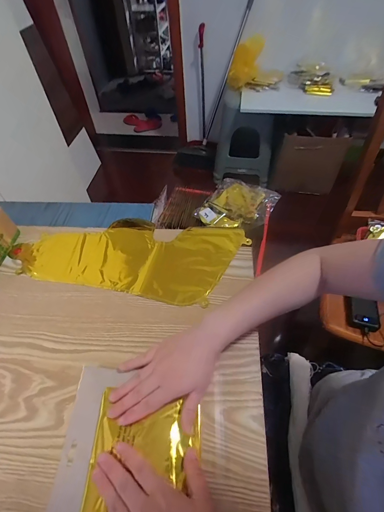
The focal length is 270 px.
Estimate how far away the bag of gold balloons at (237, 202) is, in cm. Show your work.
Endpoints: (196, 208), (273, 208)
Actual size: about 25.2 cm
Apparent size = 273 - 196 = 77 px
Distance = focal length * actual size / apparent size = 270 * 25.2 / 77 = 88.4 cm
